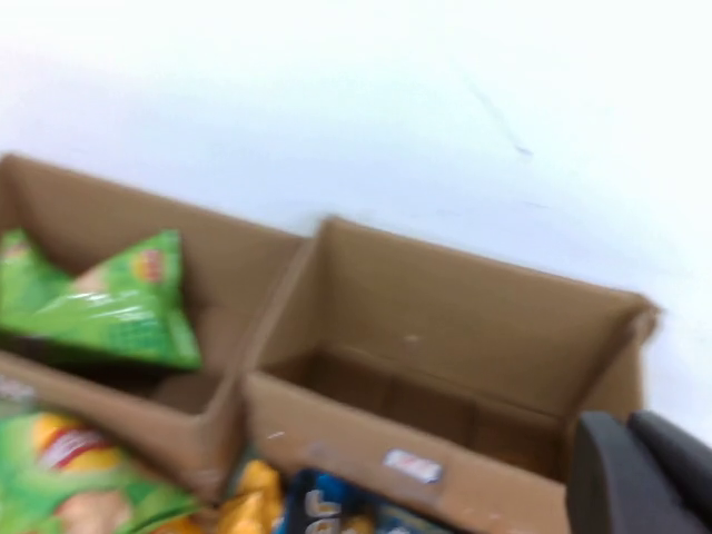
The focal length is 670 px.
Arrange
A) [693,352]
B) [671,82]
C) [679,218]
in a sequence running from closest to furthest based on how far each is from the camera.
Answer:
[671,82]
[679,218]
[693,352]

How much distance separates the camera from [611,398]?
0.55m

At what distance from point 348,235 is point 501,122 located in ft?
0.55

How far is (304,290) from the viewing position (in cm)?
57.0

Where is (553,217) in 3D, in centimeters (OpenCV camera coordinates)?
(15.5, -5.0, 53.0)

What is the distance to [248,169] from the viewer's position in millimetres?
592

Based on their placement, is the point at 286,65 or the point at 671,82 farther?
the point at 286,65

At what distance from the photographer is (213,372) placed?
2.234 ft

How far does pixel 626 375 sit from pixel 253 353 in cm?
28.9

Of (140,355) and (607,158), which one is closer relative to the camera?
(607,158)

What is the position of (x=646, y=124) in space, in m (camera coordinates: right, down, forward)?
(0.193, -0.104, 0.451)

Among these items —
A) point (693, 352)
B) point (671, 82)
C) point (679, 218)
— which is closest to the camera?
point (671, 82)

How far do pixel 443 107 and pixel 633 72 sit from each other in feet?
0.42

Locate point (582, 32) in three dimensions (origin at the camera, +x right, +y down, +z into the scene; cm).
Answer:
(14.1, -15.4, 42.1)

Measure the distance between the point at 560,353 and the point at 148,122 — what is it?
1.366ft

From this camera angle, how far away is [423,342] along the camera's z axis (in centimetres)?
65.6

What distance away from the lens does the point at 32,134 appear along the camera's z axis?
642mm

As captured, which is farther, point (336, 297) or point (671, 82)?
point (336, 297)

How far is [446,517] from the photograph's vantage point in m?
0.52

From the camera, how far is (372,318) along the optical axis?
65.6 cm

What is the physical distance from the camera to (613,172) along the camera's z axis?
485 mm

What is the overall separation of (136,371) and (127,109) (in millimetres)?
252

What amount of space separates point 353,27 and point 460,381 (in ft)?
1.19
